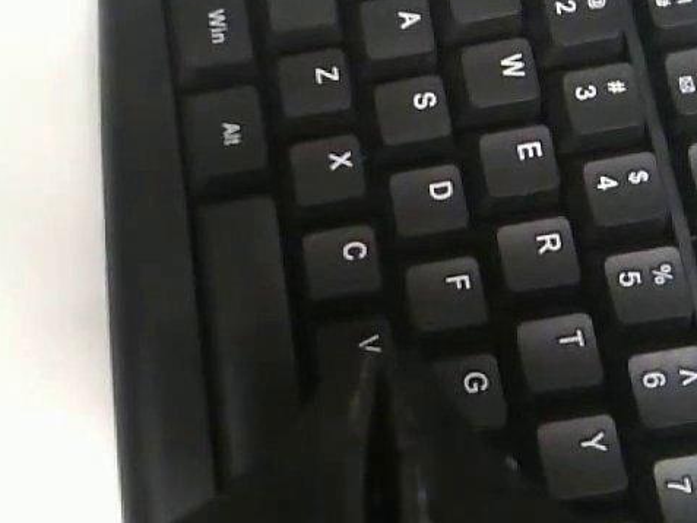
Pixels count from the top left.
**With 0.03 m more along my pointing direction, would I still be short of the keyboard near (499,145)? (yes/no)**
yes

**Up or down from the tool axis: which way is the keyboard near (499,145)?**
The gripper should go up.

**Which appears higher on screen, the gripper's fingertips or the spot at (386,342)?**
In the image, the spot at (386,342) appears higher than the gripper's fingertips.

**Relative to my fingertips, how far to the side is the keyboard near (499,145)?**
Probably 25 mm to the right.

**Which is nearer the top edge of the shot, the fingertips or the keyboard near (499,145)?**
The keyboard near (499,145) is nearer the top of the shot than the fingertips.

